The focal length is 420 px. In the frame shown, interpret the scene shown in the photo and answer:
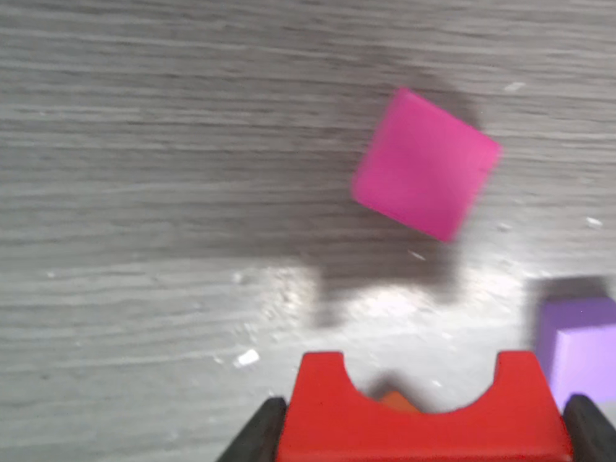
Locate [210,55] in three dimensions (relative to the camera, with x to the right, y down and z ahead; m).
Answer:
(-0.023, -0.041, 0.109)

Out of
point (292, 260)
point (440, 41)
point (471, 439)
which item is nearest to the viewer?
point (471, 439)

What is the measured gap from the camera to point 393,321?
13.7cm

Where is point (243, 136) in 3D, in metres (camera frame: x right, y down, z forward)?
(-0.015, -0.024, 0.117)

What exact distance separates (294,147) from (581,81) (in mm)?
85

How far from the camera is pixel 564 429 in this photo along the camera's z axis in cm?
7.5

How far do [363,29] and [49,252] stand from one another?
9.9 cm

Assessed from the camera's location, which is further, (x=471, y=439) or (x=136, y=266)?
(x=136, y=266)

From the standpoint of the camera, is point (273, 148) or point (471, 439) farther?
point (273, 148)

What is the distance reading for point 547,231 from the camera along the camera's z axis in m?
0.122

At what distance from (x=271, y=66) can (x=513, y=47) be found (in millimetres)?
66

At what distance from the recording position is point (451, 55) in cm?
10.4

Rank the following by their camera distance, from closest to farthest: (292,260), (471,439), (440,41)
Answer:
(471,439) → (440,41) → (292,260)

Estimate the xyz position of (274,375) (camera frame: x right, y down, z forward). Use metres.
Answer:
(-0.008, 0.043, 0.146)

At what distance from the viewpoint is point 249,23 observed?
0.106 metres

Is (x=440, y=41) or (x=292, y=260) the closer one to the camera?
(x=440, y=41)

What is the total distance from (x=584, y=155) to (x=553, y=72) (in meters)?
0.028

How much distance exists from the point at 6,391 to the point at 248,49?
0.376ft

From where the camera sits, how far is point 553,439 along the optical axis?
0.073 m

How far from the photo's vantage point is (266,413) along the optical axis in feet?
0.312

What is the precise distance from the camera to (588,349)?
0.393 feet

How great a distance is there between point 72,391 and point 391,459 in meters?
0.109

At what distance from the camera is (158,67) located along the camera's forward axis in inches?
4.39
